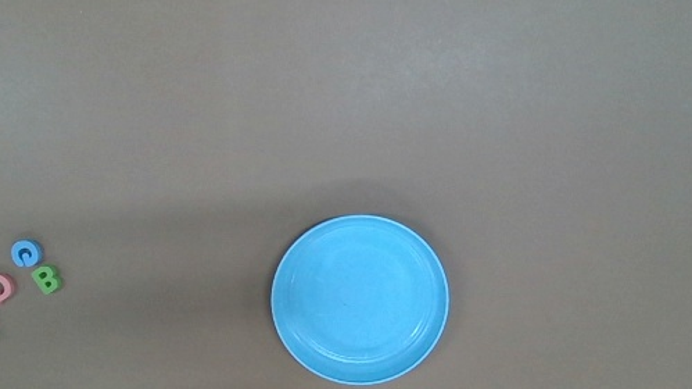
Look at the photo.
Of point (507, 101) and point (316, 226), point (507, 101) is lower.
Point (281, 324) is 0.02 meters above the table.
